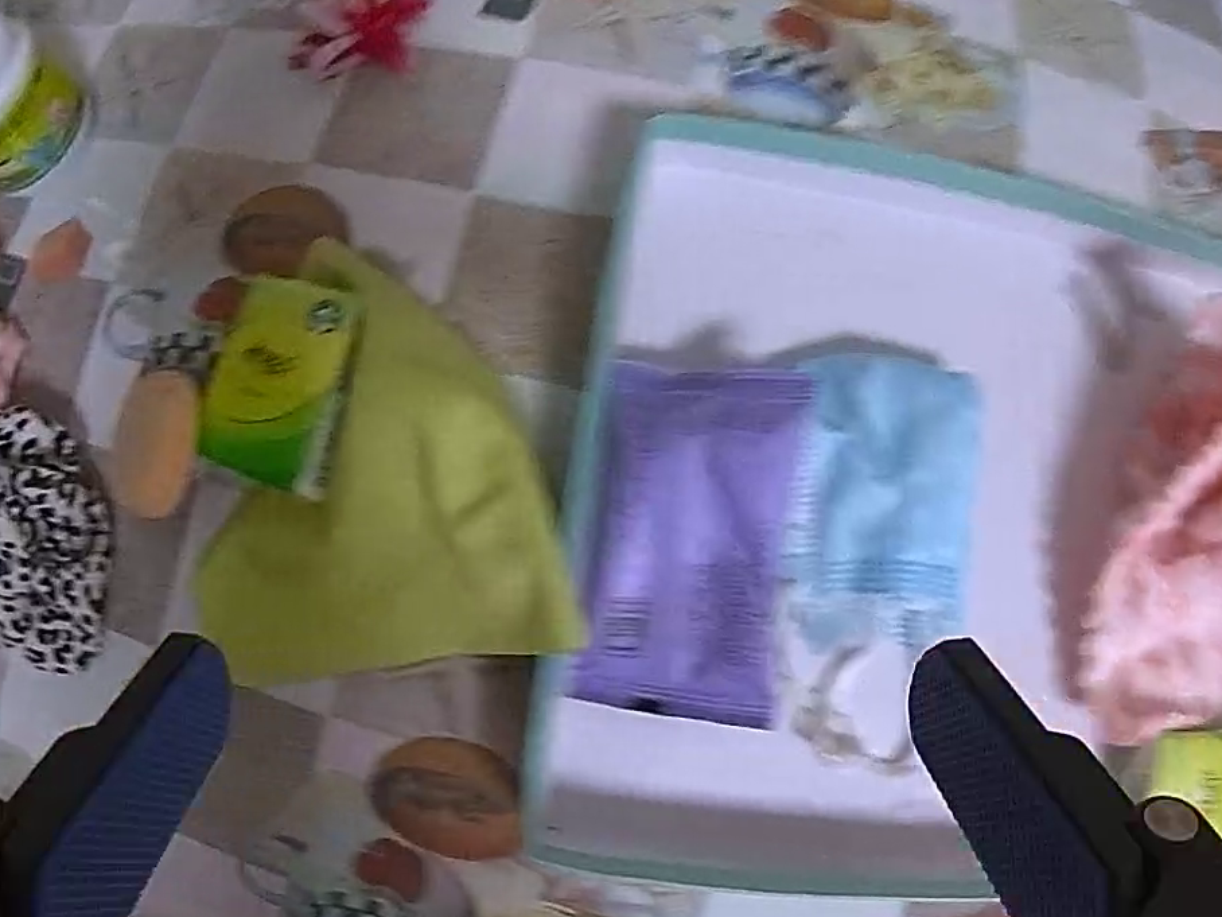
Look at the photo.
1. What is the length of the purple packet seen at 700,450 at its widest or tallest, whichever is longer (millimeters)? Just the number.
101
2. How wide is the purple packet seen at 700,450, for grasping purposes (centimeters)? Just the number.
5.2
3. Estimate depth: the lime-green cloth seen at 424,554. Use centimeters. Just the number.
24.3
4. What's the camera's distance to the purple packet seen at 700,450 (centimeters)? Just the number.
22.5
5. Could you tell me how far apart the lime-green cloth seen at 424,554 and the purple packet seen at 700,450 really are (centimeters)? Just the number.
8.8
